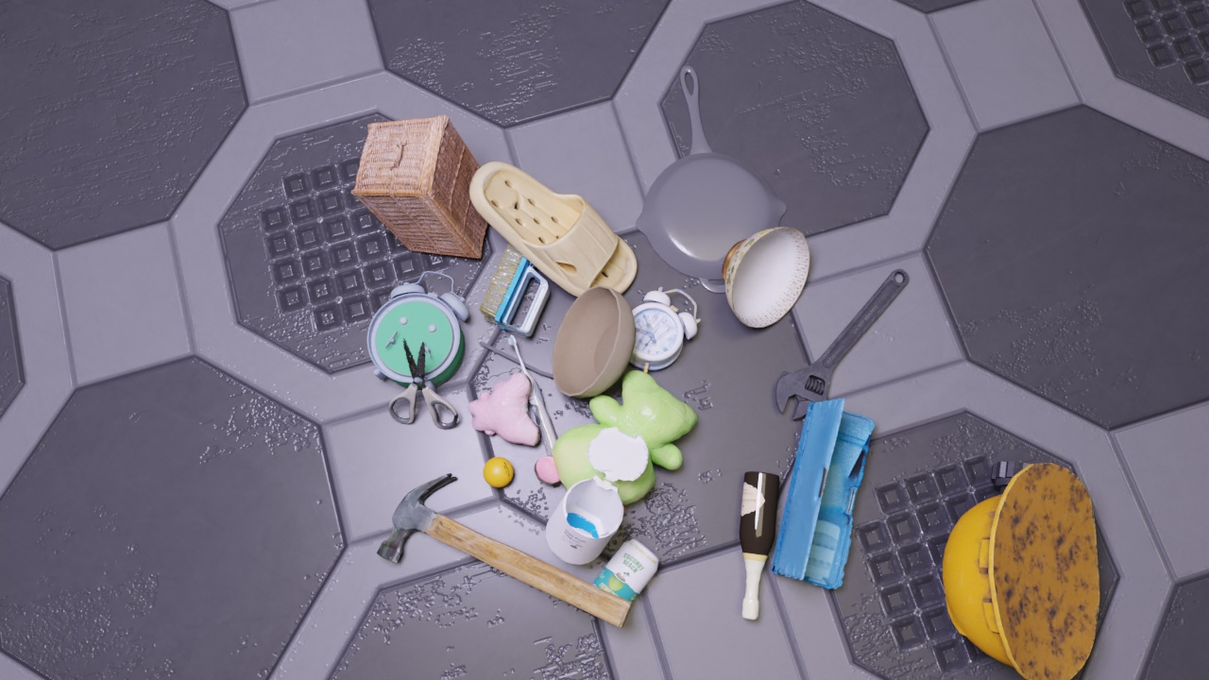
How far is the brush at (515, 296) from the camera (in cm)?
119.3
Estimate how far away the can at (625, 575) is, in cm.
110.2
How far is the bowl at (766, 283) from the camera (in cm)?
117.7
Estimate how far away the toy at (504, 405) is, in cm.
115.4
